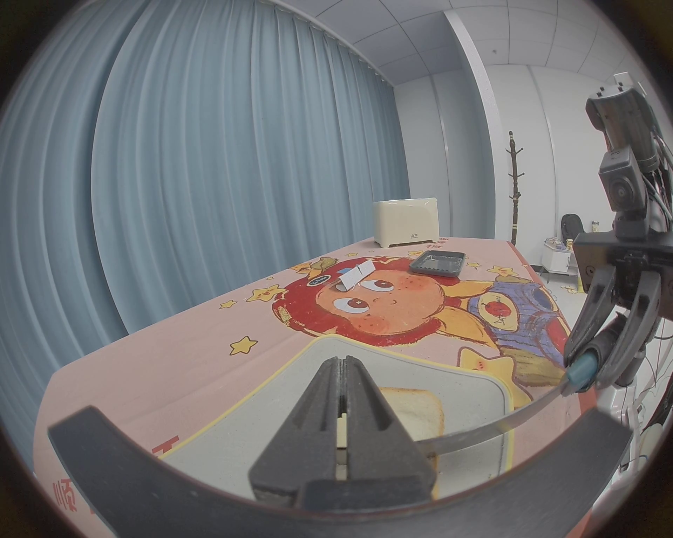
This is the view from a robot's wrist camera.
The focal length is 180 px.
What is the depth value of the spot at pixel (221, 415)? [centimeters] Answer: The spot at pixel (221, 415) sits about 11.0 centimeters away.
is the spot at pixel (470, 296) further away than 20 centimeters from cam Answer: Yes
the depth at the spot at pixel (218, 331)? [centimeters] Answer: Around 23.4 centimeters.
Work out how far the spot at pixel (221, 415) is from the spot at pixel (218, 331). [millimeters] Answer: Looks like 151 millimeters.
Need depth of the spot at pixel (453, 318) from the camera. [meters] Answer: 0.201 meters from the camera.
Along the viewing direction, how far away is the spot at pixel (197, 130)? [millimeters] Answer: It's roughly 581 millimeters from the lens.
